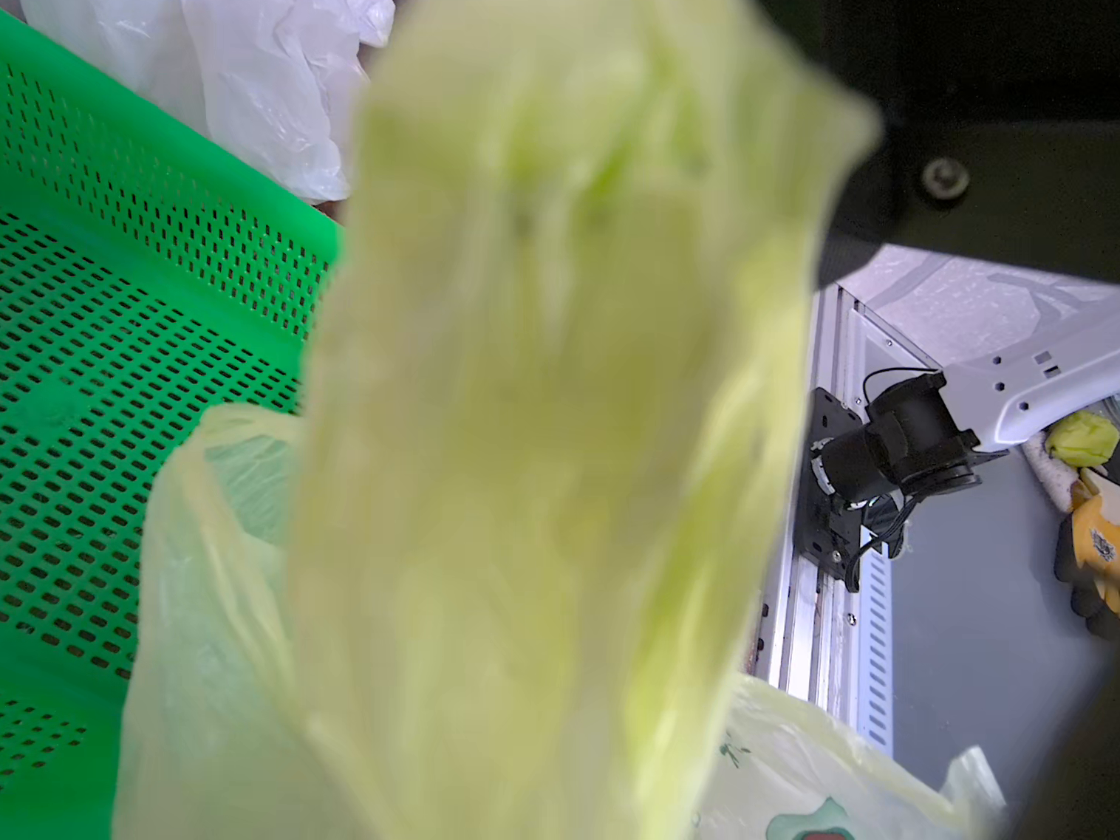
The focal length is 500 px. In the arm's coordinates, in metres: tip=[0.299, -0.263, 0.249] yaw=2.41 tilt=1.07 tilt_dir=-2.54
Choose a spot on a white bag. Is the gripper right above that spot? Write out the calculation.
White bag: pixel (227, 35)
Where the gripper would land: (395, 708)
Error right in the image: about -0.151 m
Error up in the image: about 0.280 m
Image right, in the arm's axes = (cos(yaw), sin(yaw)) = (cos(2.41), sin(2.41)) = (-0.744, 0.668)
Image up, in the arm's axes = (-sin(yaw), cos(yaw)) = (-0.668, -0.744)
Move = error right * image right + error up * image up = -0.151 * (-0.744, 0.668) + 0.280 * (-0.668, -0.744) = (-0.075, -0.309) m
New position = tip + move = (0.299, -0.263) + (-0.075, -0.309) = (0.224, -0.572) m
Length of the move = sqrt((-0.075)^2 + (-0.309)^2) = 0.318 m
Lined up (within 0.02 m)? 0.318 >= 0.02, so no
